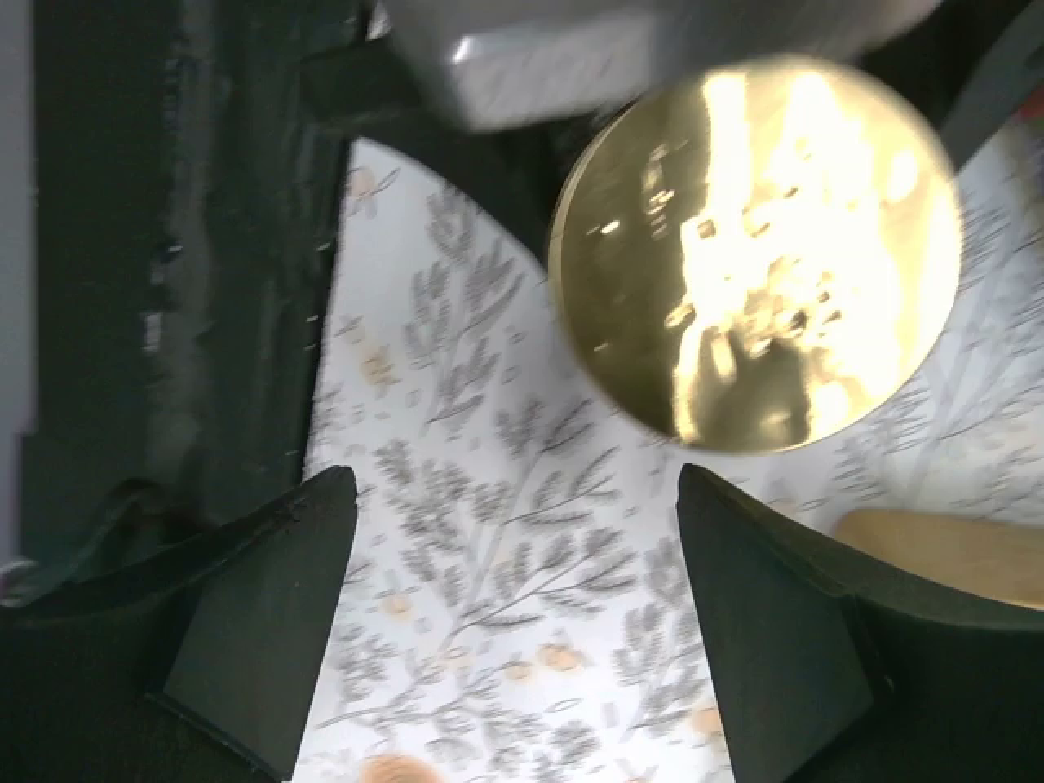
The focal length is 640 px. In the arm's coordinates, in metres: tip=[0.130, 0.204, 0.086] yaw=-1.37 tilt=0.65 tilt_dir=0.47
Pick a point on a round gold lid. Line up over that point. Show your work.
Round gold lid: at (756, 260)
Spot straight below the gripper: (562, 402)
Gap right in the image ~ 0.050 m
Gap up in the image ~ 0.050 m
Image right, in the arm's axes = (cos(yaw), sin(yaw)) = (cos(-1.37), sin(-1.37)) = (0.199, -0.980)
Image up, in the arm's axes = (-sin(yaw), cos(yaw)) = (0.980, 0.199)
Move = gap right * image right + gap up * image up = 0.050 * (0.199, -0.980) + 0.050 * (0.980, 0.199) = (0.059, -0.039) m
New position = tip + move = (0.130, 0.204) + (0.059, -0.039) = (0.189, 0.165) m
Distance to move = sqrt(0.059**2 + (-0.039)**2) = 0.071 m
Lined up to begin with (within 0.02 m)? 0.071 >= 0.02, so no
